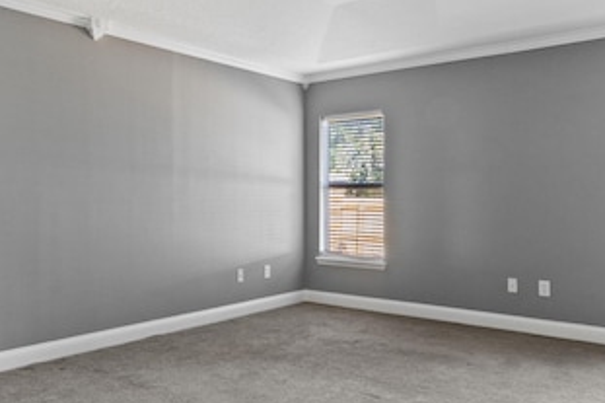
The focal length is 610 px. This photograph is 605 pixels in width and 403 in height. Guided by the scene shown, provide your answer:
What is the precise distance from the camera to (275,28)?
5183 millimetres

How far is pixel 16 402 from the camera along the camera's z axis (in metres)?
3.34

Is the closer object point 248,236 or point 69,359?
point 69,359

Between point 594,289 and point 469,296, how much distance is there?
1.02 m

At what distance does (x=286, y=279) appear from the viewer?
258 inches

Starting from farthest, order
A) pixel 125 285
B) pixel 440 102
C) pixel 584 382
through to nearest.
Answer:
1. pixel 440 102
2. pixel 125 285
3. pixel 584 382

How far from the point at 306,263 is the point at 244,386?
10.2 ft

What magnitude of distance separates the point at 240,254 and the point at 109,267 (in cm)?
154

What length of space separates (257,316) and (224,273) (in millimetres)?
536

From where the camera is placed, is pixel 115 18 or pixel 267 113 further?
pixel 267 113

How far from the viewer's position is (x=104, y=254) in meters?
4.62

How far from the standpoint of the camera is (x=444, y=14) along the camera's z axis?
493cm

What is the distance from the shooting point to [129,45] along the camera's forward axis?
479 cm

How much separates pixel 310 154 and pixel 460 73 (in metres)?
1.80

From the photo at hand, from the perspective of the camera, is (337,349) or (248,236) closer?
(337,349)

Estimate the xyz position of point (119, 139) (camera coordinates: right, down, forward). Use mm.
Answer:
(-1456, -494, 4720)

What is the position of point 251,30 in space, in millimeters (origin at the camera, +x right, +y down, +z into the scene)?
(-437, -1438, 5087)

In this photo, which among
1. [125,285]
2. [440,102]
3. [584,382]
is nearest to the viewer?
[584,382]

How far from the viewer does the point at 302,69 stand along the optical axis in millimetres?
6335

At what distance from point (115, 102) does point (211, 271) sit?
181 centimetres

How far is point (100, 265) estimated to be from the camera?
4.59 meters

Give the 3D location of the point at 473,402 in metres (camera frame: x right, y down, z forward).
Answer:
(0.96, 1.13, 3.59)

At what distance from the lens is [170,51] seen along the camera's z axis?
16.9 feet
